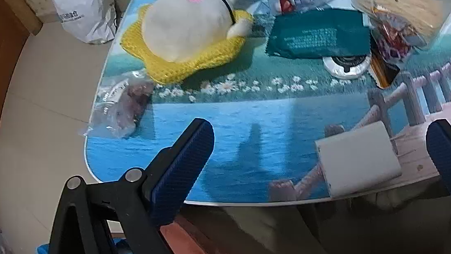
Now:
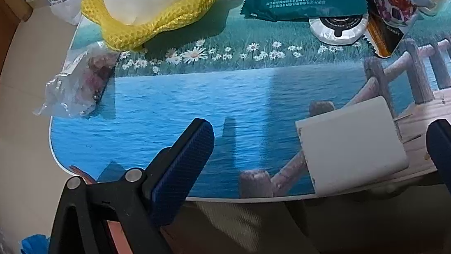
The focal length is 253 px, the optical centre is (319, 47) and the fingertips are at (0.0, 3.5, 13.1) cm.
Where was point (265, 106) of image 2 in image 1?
[289, 128]
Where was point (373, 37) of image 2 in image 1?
[375, 72]
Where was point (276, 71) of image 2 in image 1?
[297, 101]
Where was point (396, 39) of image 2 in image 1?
[393, 73]
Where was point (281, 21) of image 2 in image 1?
[299, 59]
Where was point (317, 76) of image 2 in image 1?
[330, 105]
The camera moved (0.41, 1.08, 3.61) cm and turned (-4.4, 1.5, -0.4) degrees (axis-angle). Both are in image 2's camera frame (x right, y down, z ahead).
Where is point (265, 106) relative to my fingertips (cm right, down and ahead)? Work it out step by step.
Match in image 1: (289, 128)
Lens distortion: small
Corrected for the turn = (289, 128) rotated by (4.4, -1.5, 0.4) degrees = (282, 107)
Disparity in x = 282 - 265 = 17 px
Pixels from centre = 282 - 319 = -37 px
Depth = (focal length * move right - pixels from centre * move ahead) / disparity = (253 * 0.41 - (-37) * 3.61) / 17 = (103.73 - (-133.57)) / 17 = 237.3 / 17 = 14.0 cm
Right of the camera = (x - centre x) * depth / focal length = (265 - 319) * 14.0 / 253 = -3.0 cm
Down from the camera = (y - centre y) * depth / focal length = (106 - 47) * 14.0 / 253 = 3.3 cm
Offset = (right, down, depth) - fingertips = (-3.0, 3.3, 14.0) - (0.0, 3.5, 13.1) = (-3.0, -0.2, 0.9) cm
Between the fingers? maybe
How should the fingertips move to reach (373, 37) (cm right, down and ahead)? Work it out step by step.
Match in image 1: (375, 72)
Lens distortion: small
Corrected for the turn = (375, 72) rotated by (4.4, -1.5, 0.4) degrees = (368, 53)
Disparity in y = 53 - 37 = 16 px
Pixels from centre = 53 - 47 = 6 px
Depth = (focal length * move down - pixels from centre * move ahead) / disparity = (253 * 1.08 - 6 * 3.61) / 16 = (273.24 - 21.66) / 16 = 251.58 / 16 = 15.7 cm
Right of the camera = (x - centre x) * depth / focal length = (373 - 319) * 15.7 / 253 = 3.4 cm
Down from the camera = (y - centre y) * depth / focal length = (37 - 47) * 15.7 / 253 = -0.6 cm
Offset = (right, down, depth) - fingertips = (3.4, -0.6, 15.7) - (0.0, 3.5, 13.1) = (3.4, -4.1, 2.6) cm
Between the fingers? no
